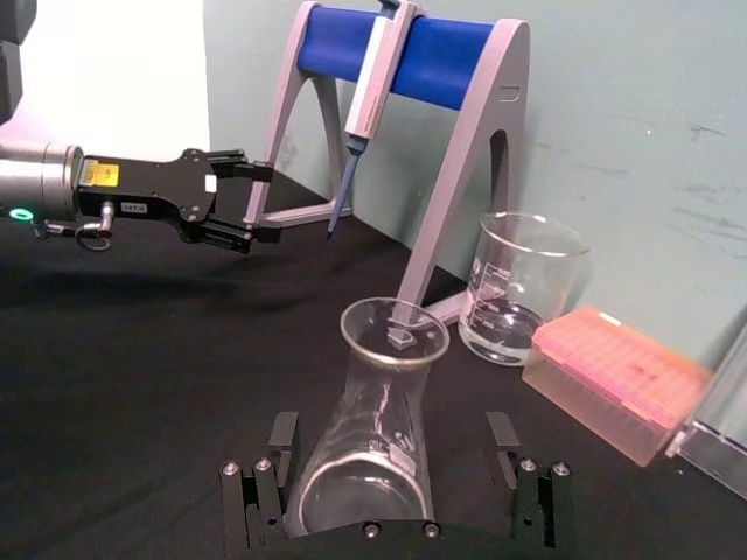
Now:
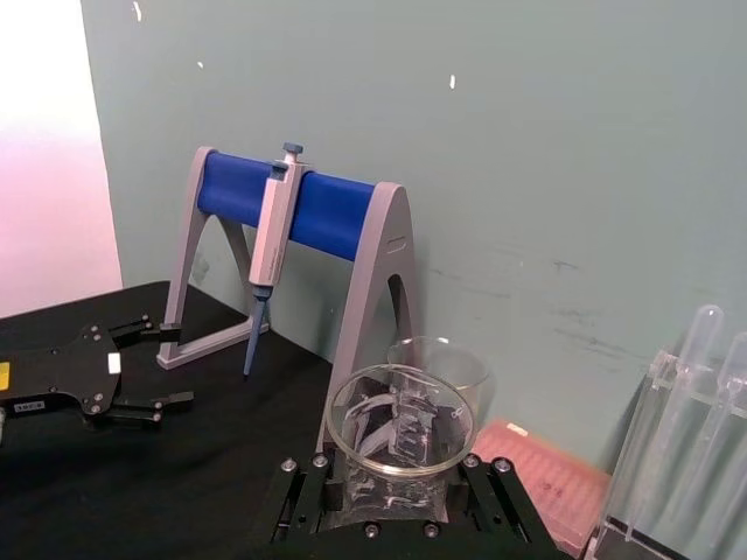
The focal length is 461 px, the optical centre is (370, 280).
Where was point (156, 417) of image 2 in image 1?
[247, 235]
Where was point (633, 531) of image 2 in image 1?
[726, 437]
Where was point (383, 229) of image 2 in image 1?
[499, 69]
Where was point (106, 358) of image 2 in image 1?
[204, 178]
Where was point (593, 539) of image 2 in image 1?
[681, 432]
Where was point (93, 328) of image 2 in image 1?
[193, 152]
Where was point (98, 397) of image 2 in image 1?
[195, 208]
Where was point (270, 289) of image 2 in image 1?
[364, 143]
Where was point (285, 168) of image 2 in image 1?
[397, 5]
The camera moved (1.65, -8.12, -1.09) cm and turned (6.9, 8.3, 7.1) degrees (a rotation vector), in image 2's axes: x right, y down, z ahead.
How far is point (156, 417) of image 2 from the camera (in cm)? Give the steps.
Match in image 1: (247, 235)
Lens distortion: small
With the camera's turn undone = (247, 235) rotated by (-6.9, -8.3, -7.1) degrees = (171, 310)
Disparity in y = 310 − 417 = -107 px
Pixels from centre = 310 − 280 = 30 px
Depth = (focal length × move down − pixels from centre × move ahead) ÷ disparity = (461 × (-8.12) − 30 × (-1.09)) ÷ (-107) = (-3743.32 − (-32.7)) ÷ (-107) = -3710.62 ÷ (-107) = 34.7 cm
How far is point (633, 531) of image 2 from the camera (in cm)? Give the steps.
Match in image 1: (726, 437)
Lens distortion: small
With the camera's turn undone = (726, 437) rotated by (-6.9, -8.3, -7.1) degrees = (660, 443)
Disparity in y = 443 − 531 = -88 px
Pixels from centre = 443 − 280 = 163 px
Depth = (focal length × move down − pixels from centre × move ahead) ÷ disparity = (461 × (-8.12) − 163 × (-1.09)) ÷ (-88) = (-3743.32 − (-177.67)) ÷ (-88) = -3565.65 ÷ (-88) = 40.5 cm
